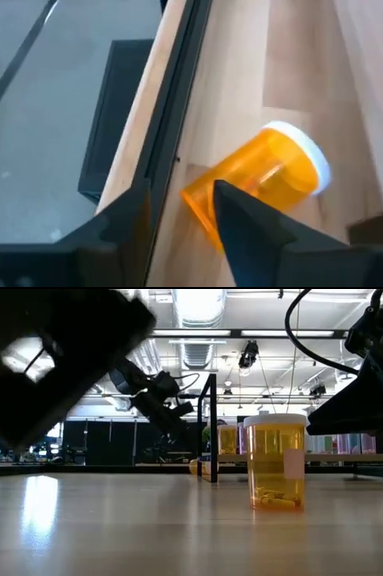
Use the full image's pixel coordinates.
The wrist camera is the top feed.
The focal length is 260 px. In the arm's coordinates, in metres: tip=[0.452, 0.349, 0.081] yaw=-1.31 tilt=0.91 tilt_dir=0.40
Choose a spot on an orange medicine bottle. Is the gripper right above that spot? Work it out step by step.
Orange medicine bottle: pixel (262, 174)
Going straight down, the gripper lands at: (192, 224)
Gap right in the image ~ 0.036 m
Gap up in the image ~ 0.011 m
Image right, in the arm's axes = (cos(yaw), sin(yaw)) = (cos(-1.31), sin(-1.31)) = (0.258, -0.966)
Image up, in the arm's axes = (-sin(yaw), cos(yaw)) = (0.966, 0.258)
Move = gap right * image right + gap up * image up = 0.036 * (0.258, -0.966) + 0.011 * (0.966, 0.258) = (0.020, -0.032) m
Target = tip + move = (0.452, 0.349) + (0.020, -0.032) = (0.472, 0.317) m
Distance to move = sqrt(0.020**2 + (-0.032)**2) = 0.038 m
Lined up (within 0.02 m)? 0.038 >= 0.02, so no
